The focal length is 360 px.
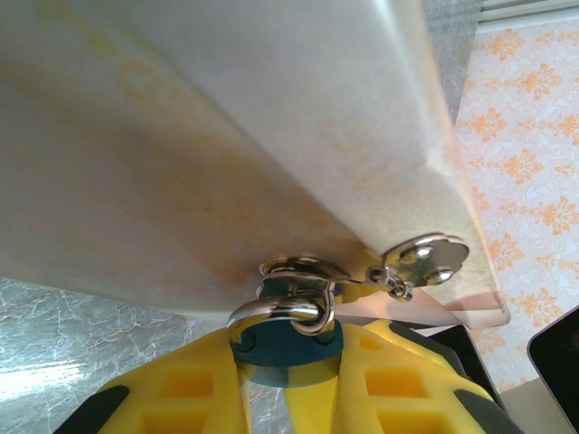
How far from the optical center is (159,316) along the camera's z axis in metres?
0.197

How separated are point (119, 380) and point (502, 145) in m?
0.684

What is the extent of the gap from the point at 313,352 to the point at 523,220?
2.033ft

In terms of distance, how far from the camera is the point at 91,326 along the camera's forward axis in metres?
0.168

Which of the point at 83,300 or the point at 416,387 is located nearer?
the point at 416,387

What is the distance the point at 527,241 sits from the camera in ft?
1.832

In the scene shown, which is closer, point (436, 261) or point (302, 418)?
point (436, 261)

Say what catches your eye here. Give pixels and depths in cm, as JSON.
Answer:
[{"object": "padlock", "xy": [286, 344], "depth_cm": 7.3}, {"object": "tin", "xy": [226, 136], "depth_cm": 4.4}, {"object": "hasp", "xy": [424, 260], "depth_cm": 6.6}]

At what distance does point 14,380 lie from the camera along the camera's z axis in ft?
0.480

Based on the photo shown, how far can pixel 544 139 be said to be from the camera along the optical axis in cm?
56.4

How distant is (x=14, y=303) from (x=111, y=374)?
0.063m

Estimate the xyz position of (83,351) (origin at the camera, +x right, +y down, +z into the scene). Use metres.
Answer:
(-0.095, 0.063, 0.167)

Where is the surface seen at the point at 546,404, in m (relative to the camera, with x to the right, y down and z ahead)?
(0.100, 0.072, 0.135)

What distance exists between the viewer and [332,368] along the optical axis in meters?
0.073

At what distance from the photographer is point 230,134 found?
44 millimetres

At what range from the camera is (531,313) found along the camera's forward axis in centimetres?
54.2

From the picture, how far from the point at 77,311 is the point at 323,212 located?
0.153 meters

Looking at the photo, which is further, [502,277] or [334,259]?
[502,277]
